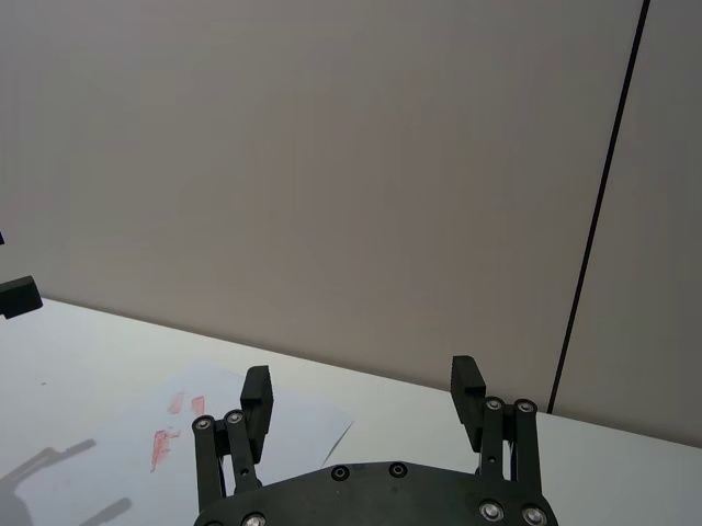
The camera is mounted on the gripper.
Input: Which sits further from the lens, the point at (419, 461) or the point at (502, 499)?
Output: point at (419, 461)
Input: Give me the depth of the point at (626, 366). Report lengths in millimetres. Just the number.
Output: 373
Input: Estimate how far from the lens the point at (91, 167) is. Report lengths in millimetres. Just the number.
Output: 514
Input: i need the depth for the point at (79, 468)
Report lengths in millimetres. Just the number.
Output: 355
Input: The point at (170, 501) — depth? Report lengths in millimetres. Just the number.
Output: 330
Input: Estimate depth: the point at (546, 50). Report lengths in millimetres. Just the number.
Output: 314
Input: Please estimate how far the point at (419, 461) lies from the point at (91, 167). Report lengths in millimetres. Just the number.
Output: 489
